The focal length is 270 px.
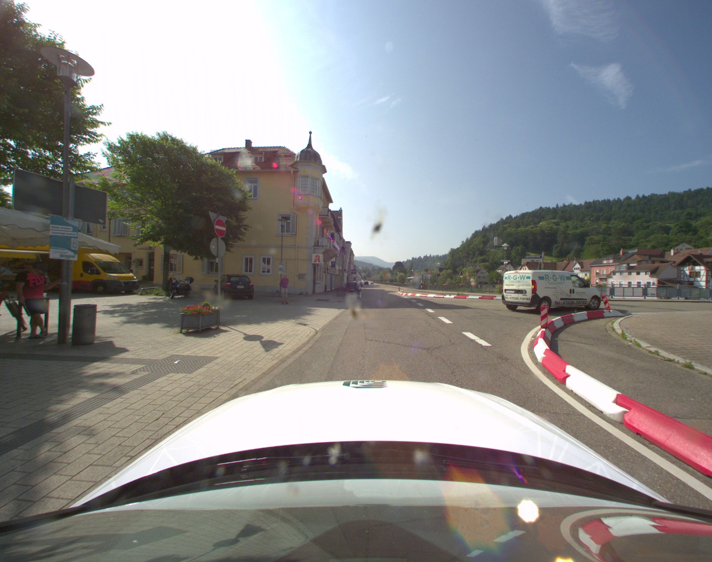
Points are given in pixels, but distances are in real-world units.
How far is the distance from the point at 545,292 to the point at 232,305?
578 inches

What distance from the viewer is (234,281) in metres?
16.1

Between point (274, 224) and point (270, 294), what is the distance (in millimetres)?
6050

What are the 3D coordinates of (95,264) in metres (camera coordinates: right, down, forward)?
(-15.76, -0.90, 15.81)

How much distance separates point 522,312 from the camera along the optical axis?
1141 centimetres

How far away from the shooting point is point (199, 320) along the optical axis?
704 centimetres

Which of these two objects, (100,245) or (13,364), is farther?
(100,245)

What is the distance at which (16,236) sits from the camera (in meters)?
6.70

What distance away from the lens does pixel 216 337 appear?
21.8ft

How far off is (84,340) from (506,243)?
25.5m

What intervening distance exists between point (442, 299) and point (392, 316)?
34.0ft

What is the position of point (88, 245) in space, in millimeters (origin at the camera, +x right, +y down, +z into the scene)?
(-6167, -761, 6034)

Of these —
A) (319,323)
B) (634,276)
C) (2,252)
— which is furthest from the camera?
(634,276)

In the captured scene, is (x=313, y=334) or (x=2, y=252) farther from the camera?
(x=2, y=252)

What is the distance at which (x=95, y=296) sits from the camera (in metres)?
15.4

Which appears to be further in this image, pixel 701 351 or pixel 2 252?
pixel 2 252

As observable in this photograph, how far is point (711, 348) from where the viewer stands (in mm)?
5338

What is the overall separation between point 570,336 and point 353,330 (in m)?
5.77

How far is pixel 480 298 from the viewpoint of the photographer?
2063cm

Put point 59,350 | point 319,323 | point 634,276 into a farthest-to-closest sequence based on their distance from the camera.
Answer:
point 634,276 > point 319,323 > point 59,350

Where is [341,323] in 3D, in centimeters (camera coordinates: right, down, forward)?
(-67, 150, 923)

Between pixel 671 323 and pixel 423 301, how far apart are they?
10.8 meters

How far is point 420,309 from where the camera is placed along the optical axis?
13.1 m
